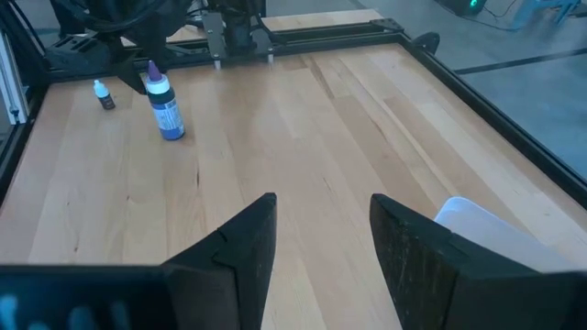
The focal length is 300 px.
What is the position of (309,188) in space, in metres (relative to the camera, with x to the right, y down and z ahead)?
(0.023, 0.032, 0.394)

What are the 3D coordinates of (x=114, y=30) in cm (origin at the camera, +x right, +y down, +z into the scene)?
(-19.5, -14.6, 32.0)

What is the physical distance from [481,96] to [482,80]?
2098 millimetres

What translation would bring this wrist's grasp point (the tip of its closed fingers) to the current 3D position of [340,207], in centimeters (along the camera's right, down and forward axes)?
(5.1, 3.7, 26.6)

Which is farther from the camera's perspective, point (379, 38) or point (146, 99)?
point (379, 38)

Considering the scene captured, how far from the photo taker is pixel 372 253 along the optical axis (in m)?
0.335

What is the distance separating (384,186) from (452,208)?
0.098 metres

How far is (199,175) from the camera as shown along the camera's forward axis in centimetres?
40.0

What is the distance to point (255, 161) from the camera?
0.422m

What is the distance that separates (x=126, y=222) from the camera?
1.140 feet

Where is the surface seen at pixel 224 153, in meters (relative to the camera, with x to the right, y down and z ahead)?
(-0.099, -0.016, 0.430)

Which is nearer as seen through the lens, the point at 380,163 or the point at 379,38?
the point at 380,163

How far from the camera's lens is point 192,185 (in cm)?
38.8

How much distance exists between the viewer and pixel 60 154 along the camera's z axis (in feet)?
1.365

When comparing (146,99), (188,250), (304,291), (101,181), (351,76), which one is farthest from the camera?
(351,76)

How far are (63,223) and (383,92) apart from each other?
528 millimetres

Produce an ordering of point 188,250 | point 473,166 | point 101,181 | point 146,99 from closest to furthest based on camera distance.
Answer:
1. point 188,250
2. point 101,181
3. point 473,166
4. point 146,99

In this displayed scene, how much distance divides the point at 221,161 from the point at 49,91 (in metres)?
0.363

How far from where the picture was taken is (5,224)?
1.115 ft

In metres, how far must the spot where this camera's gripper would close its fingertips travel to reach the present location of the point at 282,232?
0.248

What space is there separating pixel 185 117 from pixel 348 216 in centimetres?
30.2

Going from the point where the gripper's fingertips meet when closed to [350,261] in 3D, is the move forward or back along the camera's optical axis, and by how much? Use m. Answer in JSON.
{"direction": "forward", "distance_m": 0.219}

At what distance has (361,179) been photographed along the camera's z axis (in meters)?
0.408

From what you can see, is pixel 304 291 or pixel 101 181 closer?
pixel 304 291

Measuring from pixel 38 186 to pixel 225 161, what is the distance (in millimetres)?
238

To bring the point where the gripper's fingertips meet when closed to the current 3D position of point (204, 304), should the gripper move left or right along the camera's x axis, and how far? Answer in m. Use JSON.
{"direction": "left", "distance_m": 0.025}

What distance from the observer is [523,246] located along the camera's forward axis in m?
0.297
